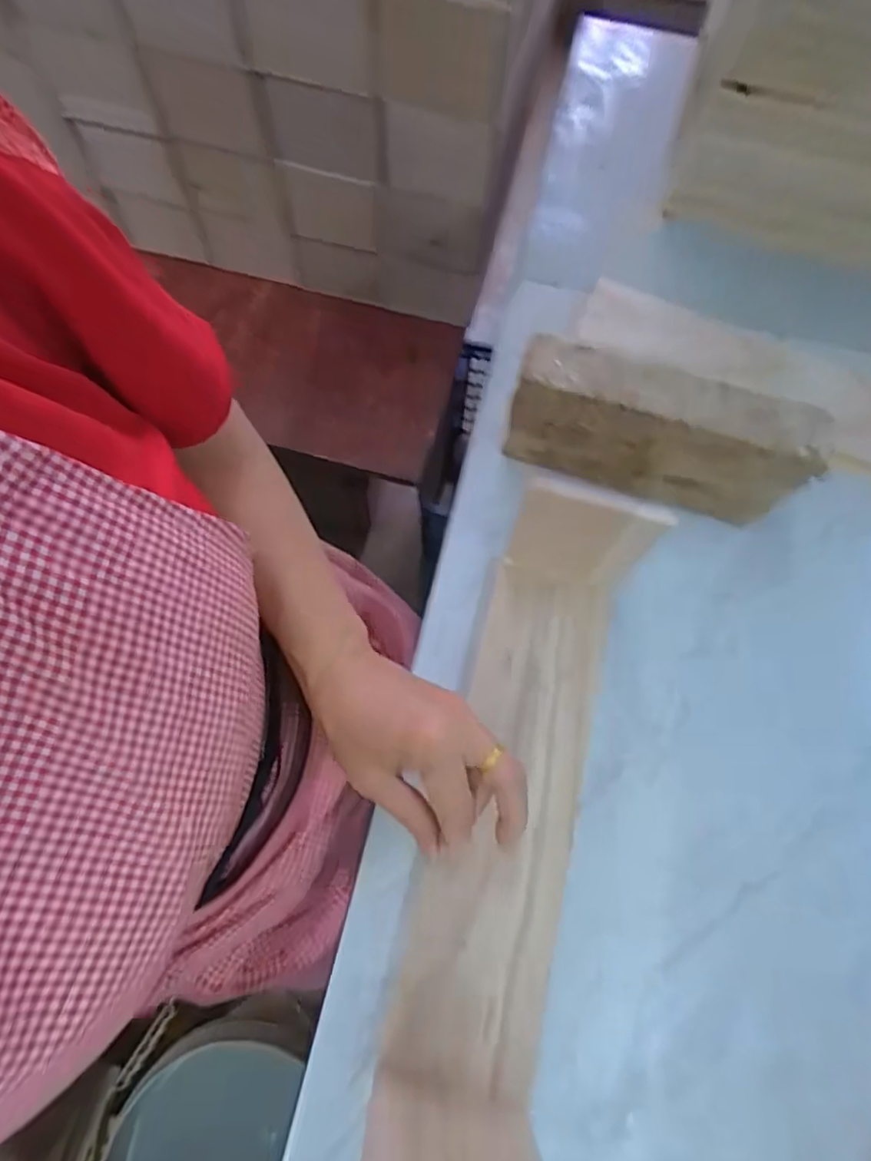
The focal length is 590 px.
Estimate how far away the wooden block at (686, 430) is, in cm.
43.1
